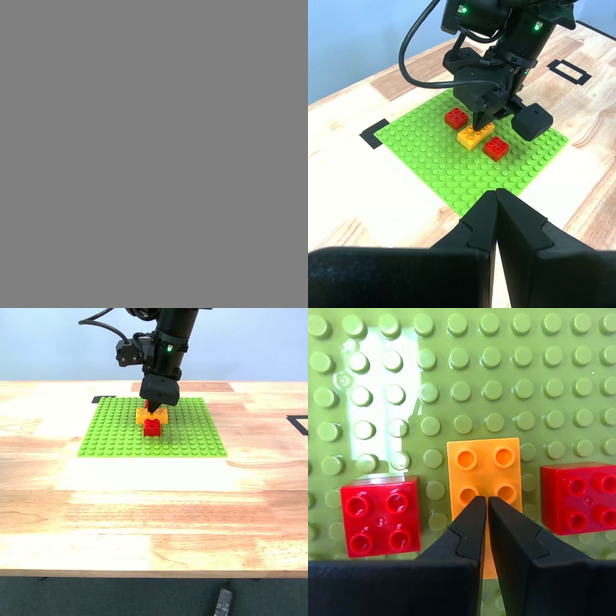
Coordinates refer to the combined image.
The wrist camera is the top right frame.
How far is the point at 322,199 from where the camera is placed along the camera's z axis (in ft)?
1.215

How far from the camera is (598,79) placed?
0.591m

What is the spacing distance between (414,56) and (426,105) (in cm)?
17.3

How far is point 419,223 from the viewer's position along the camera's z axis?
0.355 m

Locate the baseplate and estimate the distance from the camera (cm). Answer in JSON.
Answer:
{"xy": [429, 154], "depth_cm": 42.4}

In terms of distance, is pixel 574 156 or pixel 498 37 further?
pixel 574 156

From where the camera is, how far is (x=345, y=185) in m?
0.385

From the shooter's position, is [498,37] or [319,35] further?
[319,35]

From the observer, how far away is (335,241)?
335 millimetres

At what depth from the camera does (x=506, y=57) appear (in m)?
0.318

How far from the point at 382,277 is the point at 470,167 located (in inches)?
14.88

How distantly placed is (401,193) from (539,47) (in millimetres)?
279

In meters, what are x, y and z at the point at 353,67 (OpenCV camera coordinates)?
(-0.457, -0.364, 1.073)

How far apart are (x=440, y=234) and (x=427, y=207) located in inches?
1.75

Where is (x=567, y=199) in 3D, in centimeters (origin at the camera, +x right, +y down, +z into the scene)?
(16.6, 7.1, 39.0)

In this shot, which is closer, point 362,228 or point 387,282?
point 387,282

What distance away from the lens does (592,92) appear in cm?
55.9

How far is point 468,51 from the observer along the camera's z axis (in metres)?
0.386
